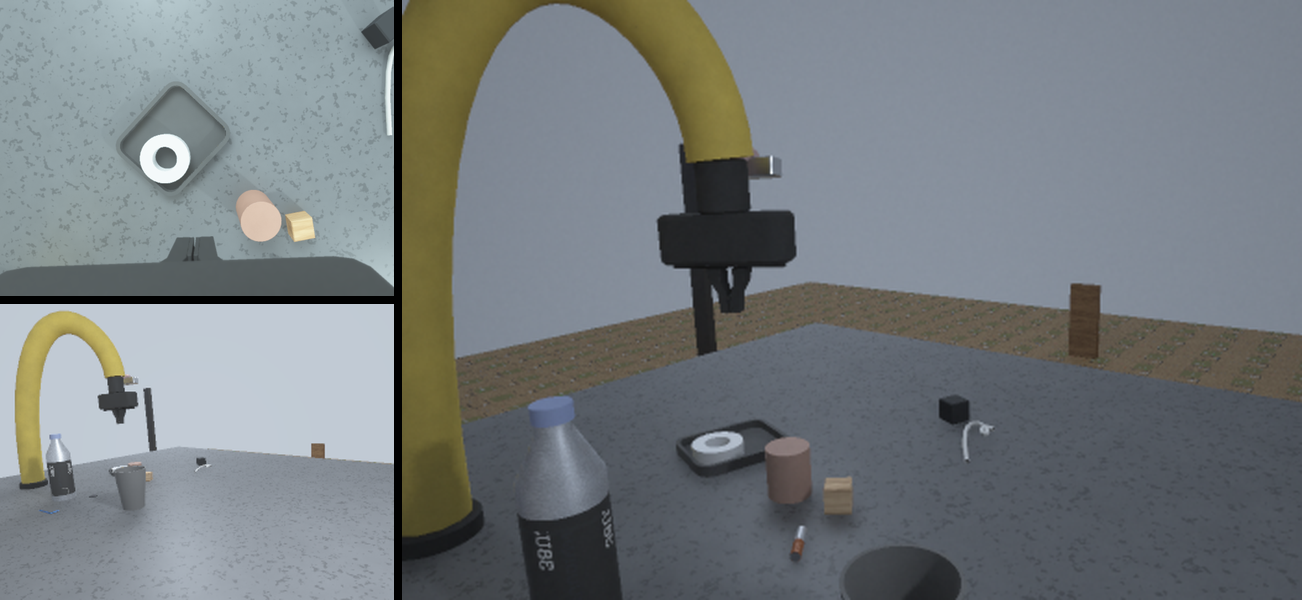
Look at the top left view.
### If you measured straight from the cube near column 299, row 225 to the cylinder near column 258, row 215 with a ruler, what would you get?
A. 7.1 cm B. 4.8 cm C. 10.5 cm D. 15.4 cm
A. 7.1 cm

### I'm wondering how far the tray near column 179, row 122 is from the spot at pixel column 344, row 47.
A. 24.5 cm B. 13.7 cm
A. 24.5 cm

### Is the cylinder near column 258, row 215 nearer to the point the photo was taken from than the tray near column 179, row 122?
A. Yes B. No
A. Yes

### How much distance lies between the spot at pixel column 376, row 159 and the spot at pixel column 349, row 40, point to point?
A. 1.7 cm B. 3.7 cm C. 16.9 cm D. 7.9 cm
C. 16.9 cm

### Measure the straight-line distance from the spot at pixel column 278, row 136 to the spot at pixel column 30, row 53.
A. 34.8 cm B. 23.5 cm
A. 34.8 cm

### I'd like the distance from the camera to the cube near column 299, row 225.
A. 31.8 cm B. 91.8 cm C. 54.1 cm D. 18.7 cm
A. 31.8 cm

